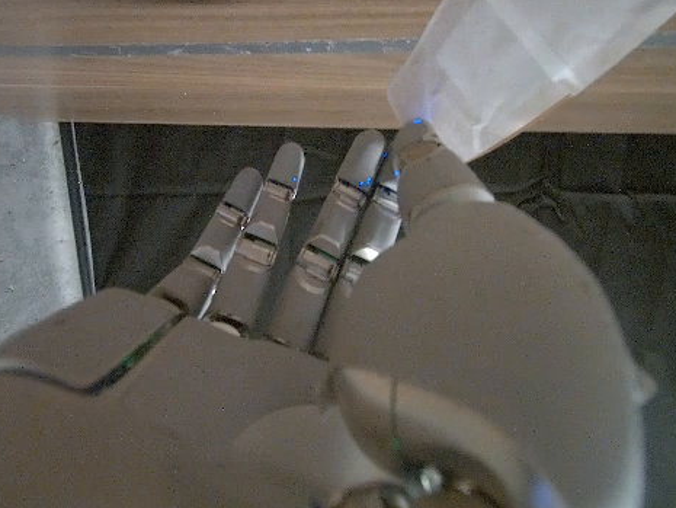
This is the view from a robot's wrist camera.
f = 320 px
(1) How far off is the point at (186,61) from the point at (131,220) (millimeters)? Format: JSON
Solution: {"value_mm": 397}
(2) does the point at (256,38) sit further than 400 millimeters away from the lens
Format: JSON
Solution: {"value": false}
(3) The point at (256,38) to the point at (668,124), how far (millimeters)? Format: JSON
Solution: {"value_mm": 467}
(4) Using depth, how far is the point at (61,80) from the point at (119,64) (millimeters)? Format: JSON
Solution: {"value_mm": 96}
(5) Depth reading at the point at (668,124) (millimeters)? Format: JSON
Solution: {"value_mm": 417}
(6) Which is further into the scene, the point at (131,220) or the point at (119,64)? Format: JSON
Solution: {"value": "point at (131,220)"}
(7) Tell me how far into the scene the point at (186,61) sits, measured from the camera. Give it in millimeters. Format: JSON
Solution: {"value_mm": 252}
